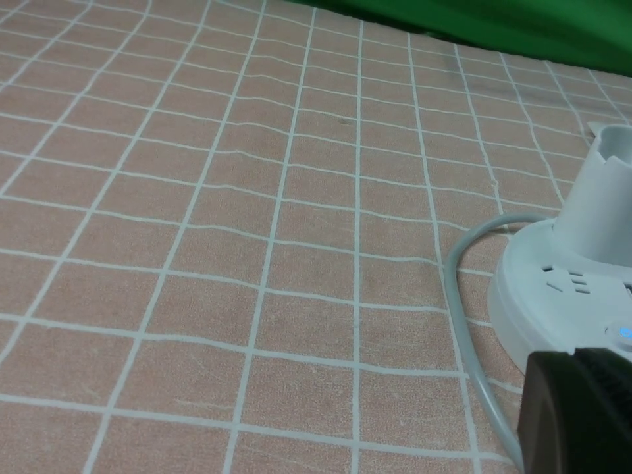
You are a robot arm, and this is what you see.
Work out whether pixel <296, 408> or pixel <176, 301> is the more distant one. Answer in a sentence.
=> Pixel <176, 301> is more distant.
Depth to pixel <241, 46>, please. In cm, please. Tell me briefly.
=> About 54.9cm from the camera.
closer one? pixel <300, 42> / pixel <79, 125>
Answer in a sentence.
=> Pixel <79, 125> is closer.
